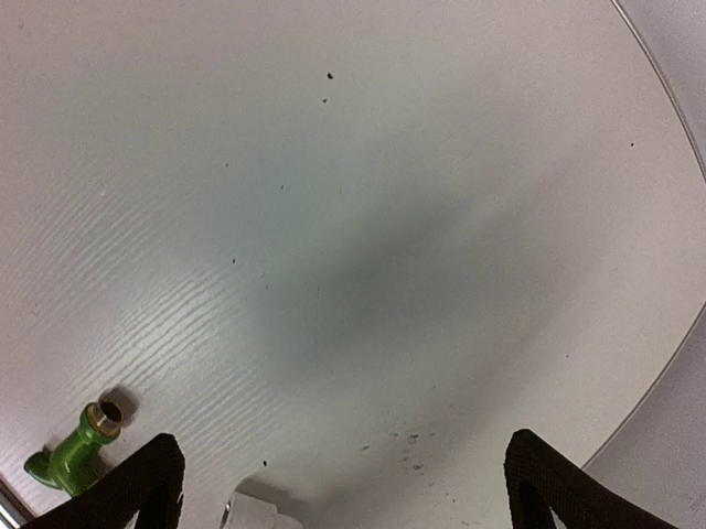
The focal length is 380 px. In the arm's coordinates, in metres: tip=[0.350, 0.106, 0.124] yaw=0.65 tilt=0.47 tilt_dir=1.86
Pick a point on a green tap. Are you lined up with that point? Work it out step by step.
Green tap: at (64, 468)
Where the gripper would land: (309, 347)
Offset right in the picture ≈ -0.170 m
Offset up in the picture ≈ -0.084 m
Picture right, in the arm's axes = (cos(yaw), sin(yaw)) = (cos(0.65), sin(0.65)) = (0.796, 0.605)
Picture up, in the arm's axes = (-sin(yaw), cos(yaw)) = (-0.605, 0.796)
Move = offset right × picture right + offset up × picture up = -0.170 × (0.796, 0.605) + (-0.084) × (-0.605, 0.796) = (-0.085, -0.170) m
Target = tip + move = (0.350, 0.106) + (-0.085, -0.170) = (0.265, -0.064) m
Distance to move = √((-0.085)² + (-0.170)²) = 0.190 m
Lined up (within 0.02 m)? 0.190 ≥ 0.02, so no
